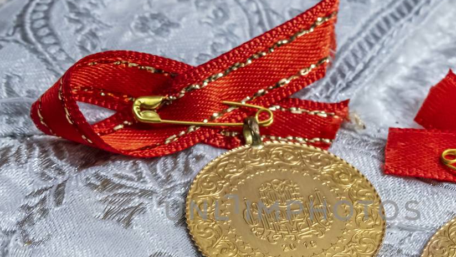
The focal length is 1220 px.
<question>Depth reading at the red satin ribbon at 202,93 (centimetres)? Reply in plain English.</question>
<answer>Somewhere near 13.8 cm.</answer>
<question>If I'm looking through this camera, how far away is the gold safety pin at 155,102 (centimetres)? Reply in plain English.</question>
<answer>The camera is 13.8 cm from the gold safety pin at 155,102.</answer>
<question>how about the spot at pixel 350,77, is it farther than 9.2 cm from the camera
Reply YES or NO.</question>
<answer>YES</answer>
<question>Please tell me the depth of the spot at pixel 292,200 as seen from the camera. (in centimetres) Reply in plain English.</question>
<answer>Depth: 13.3 cm.</answer>
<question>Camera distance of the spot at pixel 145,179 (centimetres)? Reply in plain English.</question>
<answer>13.7 cm from the camera.</answer>
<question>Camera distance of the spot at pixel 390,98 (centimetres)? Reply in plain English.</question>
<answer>15.4 cm or so.</answer>
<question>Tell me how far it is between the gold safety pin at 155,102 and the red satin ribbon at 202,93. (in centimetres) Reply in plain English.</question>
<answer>Roughly 0.5 cm in a straight line.</answer>
